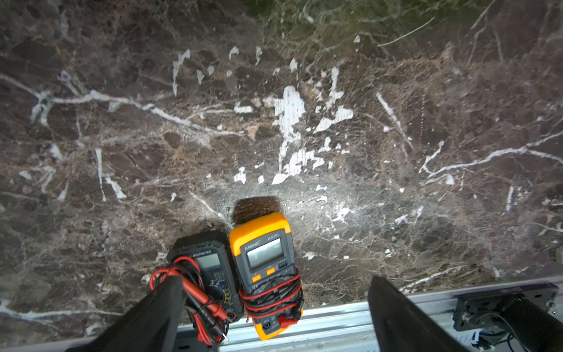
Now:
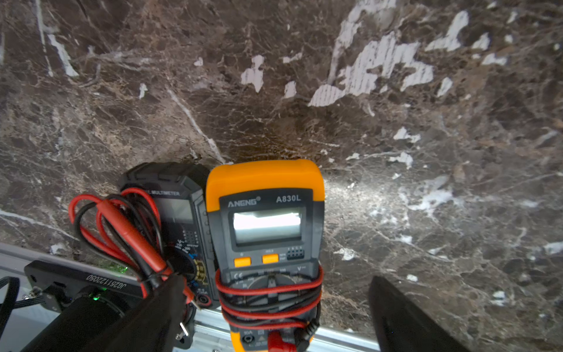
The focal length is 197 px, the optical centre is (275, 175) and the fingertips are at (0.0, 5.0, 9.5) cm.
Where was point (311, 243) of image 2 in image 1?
[289, 255]
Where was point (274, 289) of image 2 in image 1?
[275, 287]
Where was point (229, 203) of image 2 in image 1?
[245, 248]
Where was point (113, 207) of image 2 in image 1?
[176, 272]
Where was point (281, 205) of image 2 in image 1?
[270, 240]
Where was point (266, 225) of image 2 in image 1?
[265, 253]
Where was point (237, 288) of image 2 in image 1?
[256, 293]
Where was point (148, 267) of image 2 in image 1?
[199, 303]
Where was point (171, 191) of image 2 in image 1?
[205, 251]
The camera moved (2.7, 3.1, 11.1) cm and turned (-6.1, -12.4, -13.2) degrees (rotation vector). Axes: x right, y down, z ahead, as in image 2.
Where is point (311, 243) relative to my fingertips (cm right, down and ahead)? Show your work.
Same point in image 1: (289, 255)
Lens distortion: small
Corrected for the turn = (289, 255) rotated by (6.1, 12.4, 13.2) degrees = (315, 239)
Parallax in x = 315 - 311 = 4 px, too small to triangulate
Depth by eye ≈ 12.3 cm
Right of the camera ≈ 2.3 cm
Down from the camera ≈ 3.9 cm
From the fingertips = (right, down, depth) - fingertips = (2.3, 3.9, 12.3) - (0.0, 5.0, 9.5) = (2.3, -1.1, 2.8) cm
If I closed now, would that point be between the fingertips? no
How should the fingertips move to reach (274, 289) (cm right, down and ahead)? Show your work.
Same point in image 1: (275, 287)
Lens distortion: small, but non-square pixels can throw off triangulation
Depth by eye ≈ 11.9 cm
Right of the camera ≈ -0.1 cm
Down from the camera ≈ 6.4 cm
From the fingertips = (right, down, depth) - fingertips = (-0.1, 6.4, 11.9) - (0.0, 5.0, 9.5) = (-0.1, 1.4, 2.4) cm
If I closed now, would that point be between the fingertips? no
